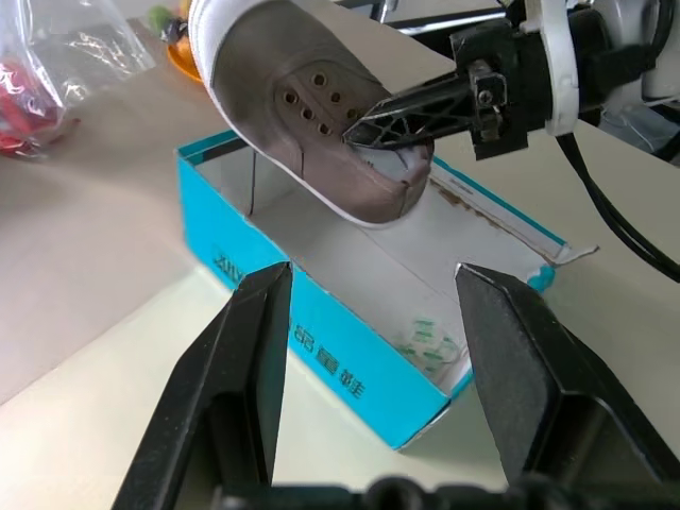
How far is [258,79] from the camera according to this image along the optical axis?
19.9 cm

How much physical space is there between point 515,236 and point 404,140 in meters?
0.129

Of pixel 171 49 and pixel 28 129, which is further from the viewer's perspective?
pixel 171 49

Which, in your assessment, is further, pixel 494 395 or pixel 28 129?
pixel 28 129

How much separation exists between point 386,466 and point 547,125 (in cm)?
19.9

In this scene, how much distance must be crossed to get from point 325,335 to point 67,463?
0.484 ft

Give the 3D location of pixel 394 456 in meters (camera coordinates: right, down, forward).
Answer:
(0.032, 0.116, 0.241)

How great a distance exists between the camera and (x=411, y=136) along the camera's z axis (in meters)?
0.208

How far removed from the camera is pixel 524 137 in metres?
0.199

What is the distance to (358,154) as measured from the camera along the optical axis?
218 mm

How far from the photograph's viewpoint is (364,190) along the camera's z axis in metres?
0.219

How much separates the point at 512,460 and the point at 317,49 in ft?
0.632

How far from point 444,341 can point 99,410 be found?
22.1 cm

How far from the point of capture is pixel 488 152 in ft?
0.680

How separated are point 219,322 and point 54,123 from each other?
37.6 centimetres

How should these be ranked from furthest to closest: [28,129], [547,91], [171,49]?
[171,49]
[28,129]
[547,91]

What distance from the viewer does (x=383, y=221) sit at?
0.739 feet

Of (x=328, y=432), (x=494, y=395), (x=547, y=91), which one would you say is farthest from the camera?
(x=328, y=432)

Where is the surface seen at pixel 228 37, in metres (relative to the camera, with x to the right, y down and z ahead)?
(-0.050, -0.100, 0.189)

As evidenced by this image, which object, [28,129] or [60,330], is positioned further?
[28,129]

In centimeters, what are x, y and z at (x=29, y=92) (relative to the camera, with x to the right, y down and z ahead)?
(-25.0, -13.2, 33.4)

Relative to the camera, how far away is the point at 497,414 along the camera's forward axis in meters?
0.076

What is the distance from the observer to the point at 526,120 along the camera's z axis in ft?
0.636
